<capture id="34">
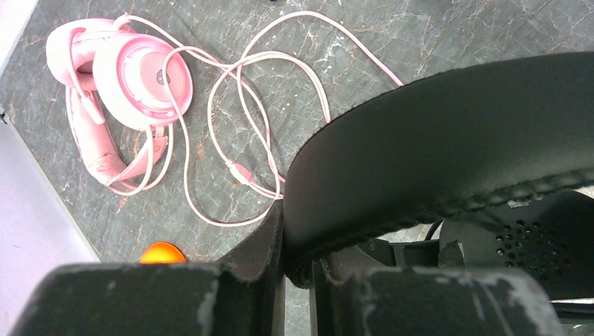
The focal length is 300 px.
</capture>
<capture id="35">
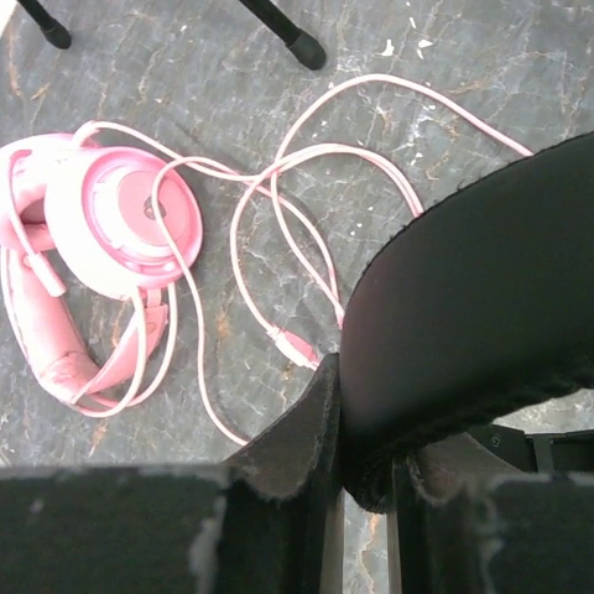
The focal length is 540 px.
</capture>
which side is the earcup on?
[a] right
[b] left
b
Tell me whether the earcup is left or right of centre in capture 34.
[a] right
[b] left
b
